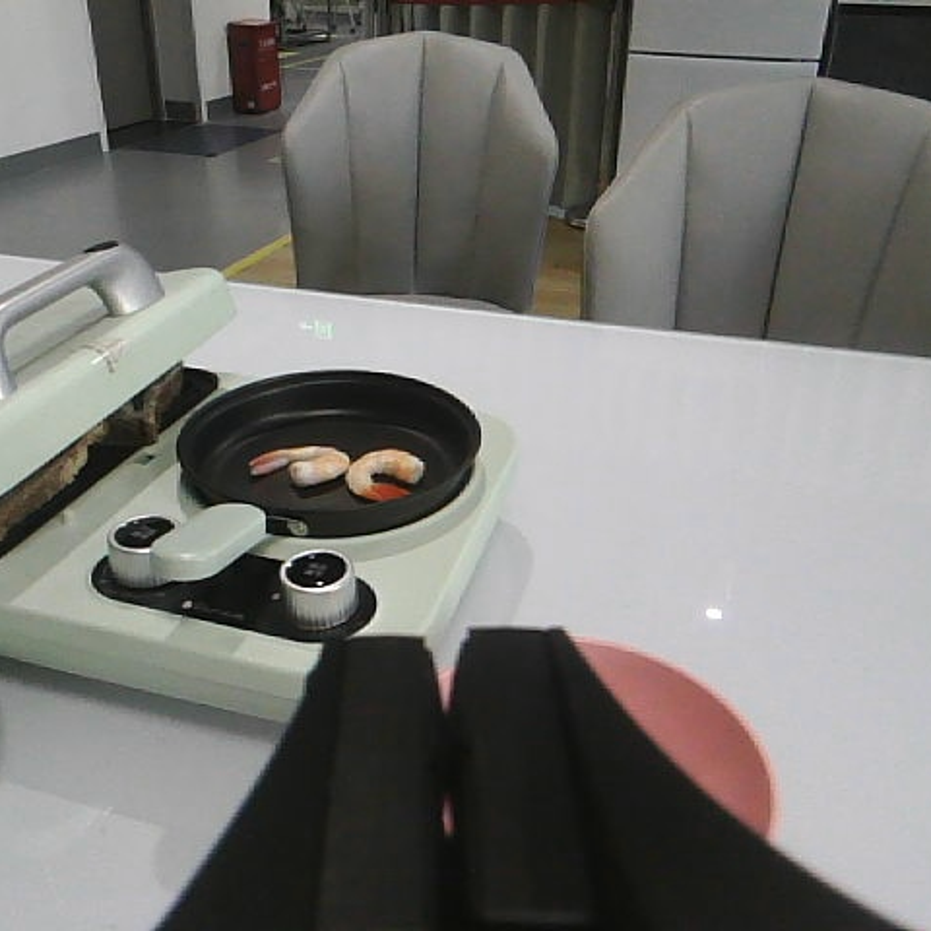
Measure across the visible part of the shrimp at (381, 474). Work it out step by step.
Real size ≈ 4.1 cm
Endpoints: (346, 480), (423, 469)
Apparent size = √((423 - 346)² + (480 - 469)²) = 78 px
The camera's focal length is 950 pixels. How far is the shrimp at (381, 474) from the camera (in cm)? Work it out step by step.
Depth = focal length · real size / apparent size = 950 · 4.1 / 78 = 49.9 cm
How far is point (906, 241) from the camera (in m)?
1.139
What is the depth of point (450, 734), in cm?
9.7
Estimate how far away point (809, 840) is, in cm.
38.7
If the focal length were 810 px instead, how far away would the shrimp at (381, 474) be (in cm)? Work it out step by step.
Depth = focal length · real size / apparent size = 810 · 4.1 / 78 = 42.6 cm
